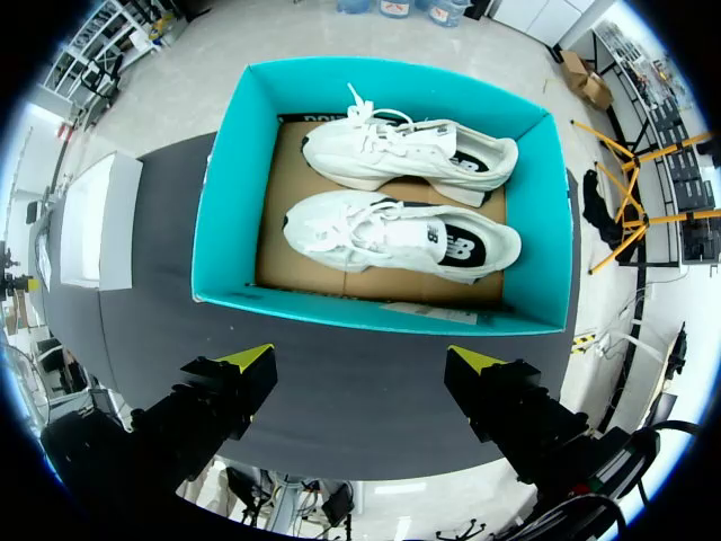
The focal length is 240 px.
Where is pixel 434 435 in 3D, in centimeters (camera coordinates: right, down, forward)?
(13.6, 32.2, 35.4)

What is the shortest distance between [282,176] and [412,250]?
0.763 ft

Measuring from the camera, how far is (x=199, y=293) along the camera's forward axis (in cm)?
19.7

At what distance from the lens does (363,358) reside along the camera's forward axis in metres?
0.351

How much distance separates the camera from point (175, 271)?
34.6 centimetres

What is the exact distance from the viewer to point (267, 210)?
1.110 feet

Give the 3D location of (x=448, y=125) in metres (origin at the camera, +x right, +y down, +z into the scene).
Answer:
(0.103, -0.167, 0.235)

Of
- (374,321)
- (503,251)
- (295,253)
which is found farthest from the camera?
(295,253)

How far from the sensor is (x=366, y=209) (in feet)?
0.838

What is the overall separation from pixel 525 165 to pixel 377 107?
0.767 ft

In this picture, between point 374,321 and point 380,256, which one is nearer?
point 374,321

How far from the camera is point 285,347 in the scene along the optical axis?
13.74 inches

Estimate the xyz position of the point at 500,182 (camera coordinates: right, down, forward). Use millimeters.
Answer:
(185, -112, 266)

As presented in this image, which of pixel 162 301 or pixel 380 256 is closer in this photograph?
pixel 380 256

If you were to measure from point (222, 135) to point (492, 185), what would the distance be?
340 mm

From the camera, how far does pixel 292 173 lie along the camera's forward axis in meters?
0.338

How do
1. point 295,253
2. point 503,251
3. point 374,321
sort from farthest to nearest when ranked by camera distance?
point 295,253 > point 503,251 > point 374,321

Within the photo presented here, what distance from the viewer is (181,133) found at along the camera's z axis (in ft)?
1.134

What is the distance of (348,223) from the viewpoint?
0.838ft

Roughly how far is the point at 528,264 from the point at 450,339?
17.0 centimetres

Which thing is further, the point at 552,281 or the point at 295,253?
the point at 295,253

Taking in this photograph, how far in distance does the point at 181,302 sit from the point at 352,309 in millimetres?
339

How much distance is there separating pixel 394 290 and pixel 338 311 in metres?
0.133
